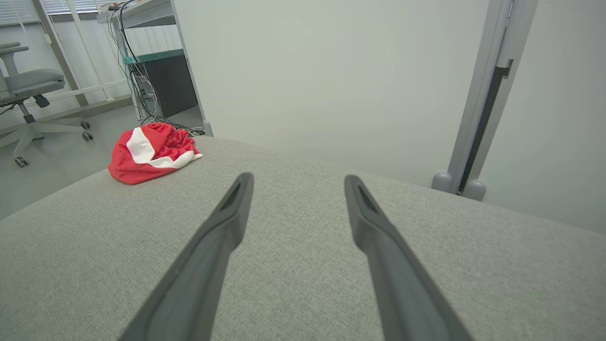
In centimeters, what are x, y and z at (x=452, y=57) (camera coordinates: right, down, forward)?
(29.8, -22.0, 44.6)

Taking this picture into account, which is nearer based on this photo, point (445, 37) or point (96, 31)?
point (445, 37)

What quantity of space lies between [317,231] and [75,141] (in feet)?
7.973

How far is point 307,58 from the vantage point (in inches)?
24.77

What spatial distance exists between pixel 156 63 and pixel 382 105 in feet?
6.248

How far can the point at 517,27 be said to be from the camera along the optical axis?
1.228ft

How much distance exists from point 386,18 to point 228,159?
441 mm

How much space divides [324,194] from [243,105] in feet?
2.202

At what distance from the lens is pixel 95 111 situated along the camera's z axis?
2454 millimetres

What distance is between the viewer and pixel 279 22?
2.066 ft

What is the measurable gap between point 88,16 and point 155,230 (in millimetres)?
3160

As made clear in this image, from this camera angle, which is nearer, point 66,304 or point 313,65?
point 66,304

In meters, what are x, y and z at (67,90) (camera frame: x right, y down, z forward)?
(-2.368, -0.794, 2.230)

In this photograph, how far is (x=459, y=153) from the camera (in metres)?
0.519

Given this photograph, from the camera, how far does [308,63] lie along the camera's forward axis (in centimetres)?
63.4

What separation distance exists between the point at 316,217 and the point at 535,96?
466 mm

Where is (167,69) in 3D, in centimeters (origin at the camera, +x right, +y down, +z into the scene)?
(-108.8, -80.4, 185.2)

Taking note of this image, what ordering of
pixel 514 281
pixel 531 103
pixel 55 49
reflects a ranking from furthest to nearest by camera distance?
1. pixel 55 49
2. pixel 531 103
3. pixel 514 281

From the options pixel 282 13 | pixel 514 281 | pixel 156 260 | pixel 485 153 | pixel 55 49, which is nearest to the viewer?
pixel 514 281

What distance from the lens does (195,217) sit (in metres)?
0.290

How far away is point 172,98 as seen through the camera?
195.9cm

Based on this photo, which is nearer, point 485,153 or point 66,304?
point 66,304

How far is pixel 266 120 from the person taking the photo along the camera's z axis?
83.5 centimetres
